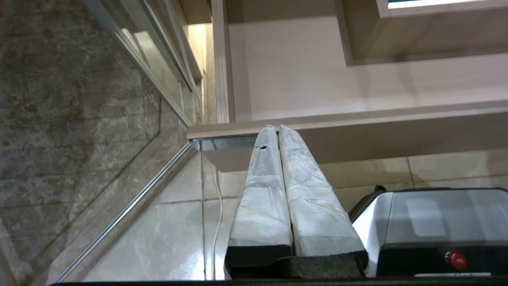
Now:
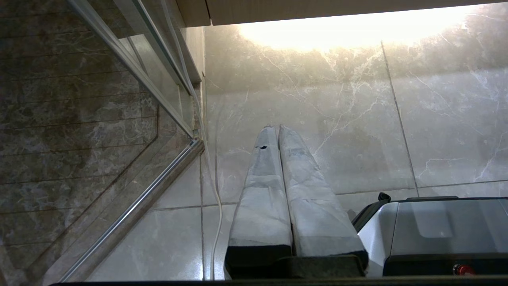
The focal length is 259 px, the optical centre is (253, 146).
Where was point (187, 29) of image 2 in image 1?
[189, 27]
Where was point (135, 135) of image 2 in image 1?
[137, 131]
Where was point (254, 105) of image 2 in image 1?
hidden
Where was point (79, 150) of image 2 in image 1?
[82, 145]
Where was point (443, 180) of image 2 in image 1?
[439, 175]
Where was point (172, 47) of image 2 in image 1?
[175, 44]
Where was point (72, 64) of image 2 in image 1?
[76, 62]
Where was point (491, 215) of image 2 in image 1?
[483, 205]
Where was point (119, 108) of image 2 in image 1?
[122, 104]
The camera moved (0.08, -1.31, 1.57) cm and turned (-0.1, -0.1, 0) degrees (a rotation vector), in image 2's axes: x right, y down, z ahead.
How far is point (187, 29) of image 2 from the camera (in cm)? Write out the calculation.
Match in image 1: (189, 27)
Lens distortion: small
With the camera's turn undone = (189, 27) rotated by (0.1, 0.1, 0) degrees = (189, 27)
Disparity in x = 189 - 187 = 2 px, too small to triangulate
Estimated depth ≈ 58.4 cm
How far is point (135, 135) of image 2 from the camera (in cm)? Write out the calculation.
Match in image 1: (137, 131)
Lens distortion: small
With the camera's turn undone = (137, 131) rotated by (0.1, 0.1, 0) degrees = (138, 131)
Disparity in y = 131 - 135 = -4 px, too small to triangulate
Estimated depth ≈ 69.8 cm
